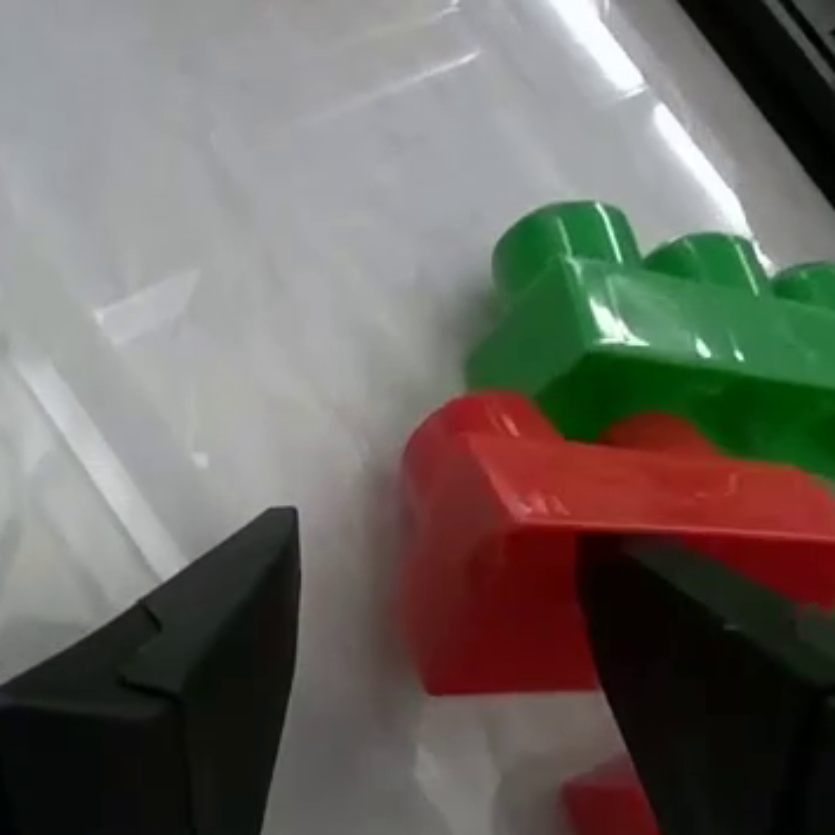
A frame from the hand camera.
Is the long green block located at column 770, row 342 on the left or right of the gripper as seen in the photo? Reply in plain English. From the hand's current position, the long green block located at column 770, row 342 is to the right.
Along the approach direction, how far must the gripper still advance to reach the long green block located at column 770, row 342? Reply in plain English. The gripper's remaining advance to be level with the long green block located at column 770, row 342 is 36 mm.
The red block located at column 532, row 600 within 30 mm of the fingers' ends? yes
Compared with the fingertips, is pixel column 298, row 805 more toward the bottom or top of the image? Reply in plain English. Pixel column 298, row 805 is closer to the bottom edge than the fingertips.
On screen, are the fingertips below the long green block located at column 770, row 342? Yes.
